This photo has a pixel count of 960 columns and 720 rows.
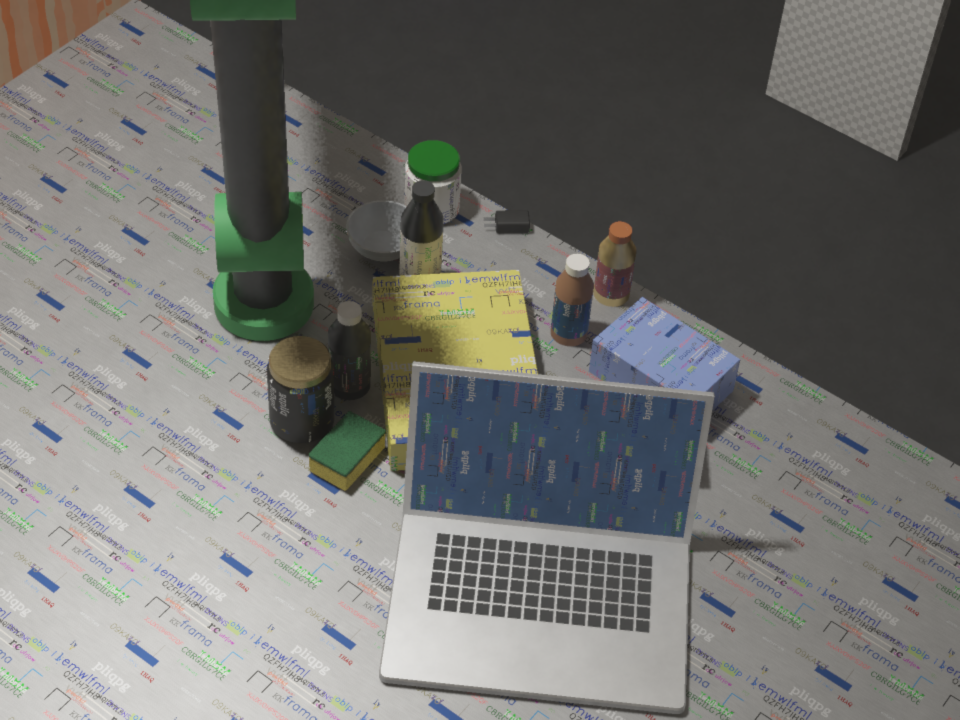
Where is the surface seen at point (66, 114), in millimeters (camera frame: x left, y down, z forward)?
(611, -363, 2769)

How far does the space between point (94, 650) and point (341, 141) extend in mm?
918

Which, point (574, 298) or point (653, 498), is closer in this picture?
point (653, 498)

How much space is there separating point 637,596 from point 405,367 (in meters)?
0.427

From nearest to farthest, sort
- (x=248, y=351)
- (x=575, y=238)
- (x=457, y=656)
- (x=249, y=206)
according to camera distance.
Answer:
(x=457, y=656) → (x=249, y=206) → (x=248, y=351) → (x=575, y=238)

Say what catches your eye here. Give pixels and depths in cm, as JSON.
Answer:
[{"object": "charger", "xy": [510, 221], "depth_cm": 263.4}]

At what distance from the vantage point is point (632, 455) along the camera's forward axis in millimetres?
2231

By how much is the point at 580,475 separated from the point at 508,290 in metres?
0.350

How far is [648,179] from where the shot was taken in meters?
3.719

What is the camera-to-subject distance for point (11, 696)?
6.958 ft

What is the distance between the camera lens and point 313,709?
83.81 inches

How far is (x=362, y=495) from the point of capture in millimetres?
2332

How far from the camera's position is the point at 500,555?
226.6 cm

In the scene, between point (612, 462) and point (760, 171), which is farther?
point (760, 171)

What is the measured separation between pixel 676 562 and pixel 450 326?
1.441ft

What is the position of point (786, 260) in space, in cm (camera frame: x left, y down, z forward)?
(-58.7, -19.1, 358.8)

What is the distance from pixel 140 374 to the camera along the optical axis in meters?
2.444

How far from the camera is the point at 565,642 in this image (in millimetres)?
2190
